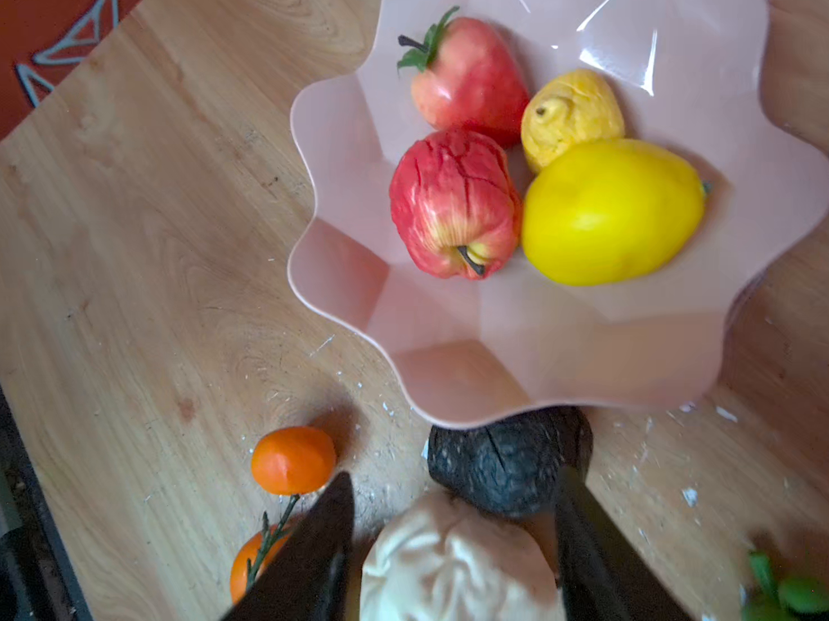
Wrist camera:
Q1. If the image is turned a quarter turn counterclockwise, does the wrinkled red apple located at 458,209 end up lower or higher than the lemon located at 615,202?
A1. lower

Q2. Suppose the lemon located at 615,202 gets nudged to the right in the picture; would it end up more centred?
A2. no

